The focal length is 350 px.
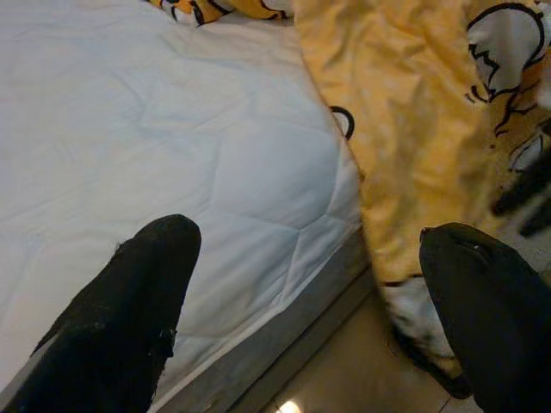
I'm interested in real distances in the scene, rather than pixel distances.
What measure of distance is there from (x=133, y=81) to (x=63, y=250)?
204 mm

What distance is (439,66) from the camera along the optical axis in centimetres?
38.3

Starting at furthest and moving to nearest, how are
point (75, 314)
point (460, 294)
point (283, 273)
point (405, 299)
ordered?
1. point (405, 299)
2. point (283, 273)
3. point (460, 294)
4. point (75, 314)

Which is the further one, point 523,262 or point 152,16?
point 152,16

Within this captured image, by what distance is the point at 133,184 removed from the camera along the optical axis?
1.069ft

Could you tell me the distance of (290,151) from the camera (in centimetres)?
34.1

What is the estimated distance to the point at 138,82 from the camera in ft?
1.289

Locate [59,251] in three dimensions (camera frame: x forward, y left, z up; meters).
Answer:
(0.300, 0.187, -0.036)

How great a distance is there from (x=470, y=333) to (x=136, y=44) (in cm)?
46.9

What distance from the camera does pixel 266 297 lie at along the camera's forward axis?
33.8cm

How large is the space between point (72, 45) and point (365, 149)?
0.387 metres

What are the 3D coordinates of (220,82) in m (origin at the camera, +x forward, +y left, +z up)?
(0.379, 0.063, 0.137)

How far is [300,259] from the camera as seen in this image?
1.150 feet

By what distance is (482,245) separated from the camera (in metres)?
0.079

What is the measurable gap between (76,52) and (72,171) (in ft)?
0.630

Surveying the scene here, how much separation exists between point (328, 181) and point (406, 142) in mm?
103

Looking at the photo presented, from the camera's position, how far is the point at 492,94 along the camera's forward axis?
1.422ft

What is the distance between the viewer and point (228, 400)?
44.8 centimetres

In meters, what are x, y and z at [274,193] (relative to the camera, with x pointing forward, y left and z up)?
(0.328, 0.004, 0.015)

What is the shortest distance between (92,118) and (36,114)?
70 millimetres

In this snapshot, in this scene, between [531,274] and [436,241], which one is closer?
[531,274]

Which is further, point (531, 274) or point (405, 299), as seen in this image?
point (405, 299)

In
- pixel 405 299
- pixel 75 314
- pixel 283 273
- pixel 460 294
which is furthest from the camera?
pixel 405 299
